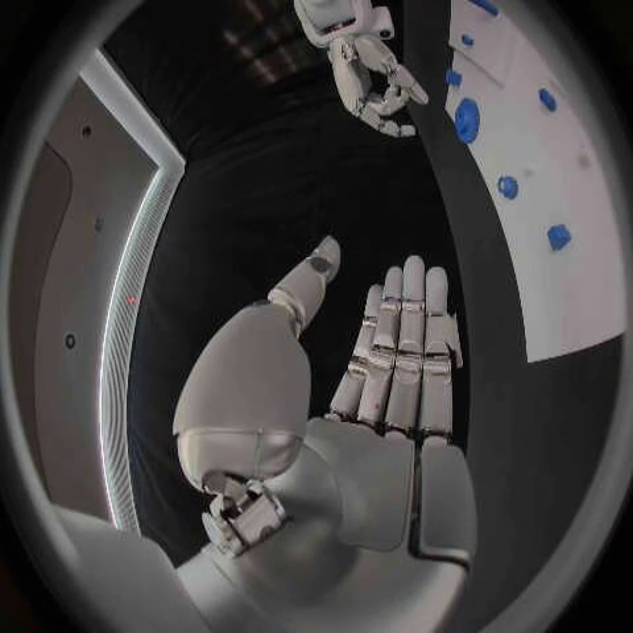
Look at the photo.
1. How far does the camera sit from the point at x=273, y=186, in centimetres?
76.8 cm
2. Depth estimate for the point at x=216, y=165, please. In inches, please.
40.9 in
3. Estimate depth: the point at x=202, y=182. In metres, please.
1.047 m
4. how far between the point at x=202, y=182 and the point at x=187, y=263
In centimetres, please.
61.3 cm
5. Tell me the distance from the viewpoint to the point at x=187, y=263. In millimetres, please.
854 mm
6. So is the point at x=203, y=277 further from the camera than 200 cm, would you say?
no
